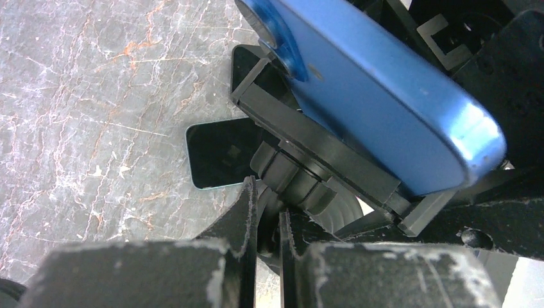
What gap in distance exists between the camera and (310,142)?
0.099m

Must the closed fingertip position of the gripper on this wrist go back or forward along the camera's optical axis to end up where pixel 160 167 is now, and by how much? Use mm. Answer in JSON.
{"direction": "forward", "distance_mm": 140}

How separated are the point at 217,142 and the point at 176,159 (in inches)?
1.83

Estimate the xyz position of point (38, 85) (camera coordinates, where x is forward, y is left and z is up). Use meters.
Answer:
(0.280, 0.242, 0.071)

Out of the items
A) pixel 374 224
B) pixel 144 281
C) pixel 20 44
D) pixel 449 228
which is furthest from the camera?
pixel 20 44

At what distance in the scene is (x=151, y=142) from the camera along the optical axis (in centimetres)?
29.1

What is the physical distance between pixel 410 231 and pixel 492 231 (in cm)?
2.4

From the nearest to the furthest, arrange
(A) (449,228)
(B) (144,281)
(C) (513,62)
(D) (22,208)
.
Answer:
(B) (144,281)
(C) (513,62)
(A) (449,228)
(D) (22,208)

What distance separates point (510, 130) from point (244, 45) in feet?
0.917

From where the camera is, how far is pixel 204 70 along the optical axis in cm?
31.2

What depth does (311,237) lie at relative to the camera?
8.0cm

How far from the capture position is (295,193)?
4.19 inches

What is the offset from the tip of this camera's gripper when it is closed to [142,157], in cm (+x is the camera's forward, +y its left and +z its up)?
(13.8, 13.8, 1.5)

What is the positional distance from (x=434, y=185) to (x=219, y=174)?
240 millimetres

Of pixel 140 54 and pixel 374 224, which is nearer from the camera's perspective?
pixel 374 224

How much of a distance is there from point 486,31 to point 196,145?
0.840 feet

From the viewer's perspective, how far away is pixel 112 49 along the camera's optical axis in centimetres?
29.9

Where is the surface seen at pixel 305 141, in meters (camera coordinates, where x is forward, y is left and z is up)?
(0.100, -0.010, 0.005)

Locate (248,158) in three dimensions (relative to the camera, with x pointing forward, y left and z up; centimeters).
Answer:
(30.2, 3.0, -0.5)

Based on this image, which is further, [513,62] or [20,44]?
[20,44]

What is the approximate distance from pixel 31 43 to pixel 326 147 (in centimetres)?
34.8

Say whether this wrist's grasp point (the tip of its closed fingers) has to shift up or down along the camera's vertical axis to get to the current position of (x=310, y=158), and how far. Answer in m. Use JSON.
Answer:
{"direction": "up", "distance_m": 0.017}

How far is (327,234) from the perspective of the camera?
8.3cm

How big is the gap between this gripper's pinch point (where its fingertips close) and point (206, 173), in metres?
0.160

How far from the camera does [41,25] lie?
0.950ft

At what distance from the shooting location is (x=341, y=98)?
7.9cm
